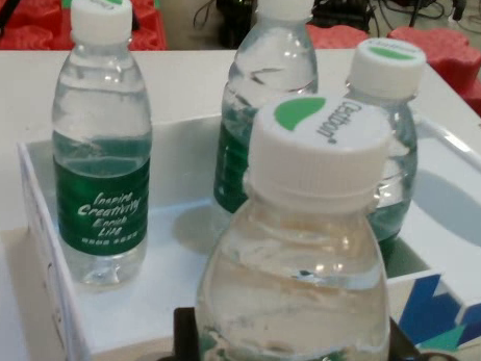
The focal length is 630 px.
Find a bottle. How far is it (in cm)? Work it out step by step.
Location: (102, 115)
Opposite edges: (52, 138), (151, 138)
Span in pixels = 151 − 52 = 99 px
True span ≈ 5.8 cm
Distance = focal length × true span / span in pixels = 630 × 5.8 / 99 = 36.9 cm
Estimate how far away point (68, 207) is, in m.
0.392
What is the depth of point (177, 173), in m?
0.490
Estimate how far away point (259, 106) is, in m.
0.390
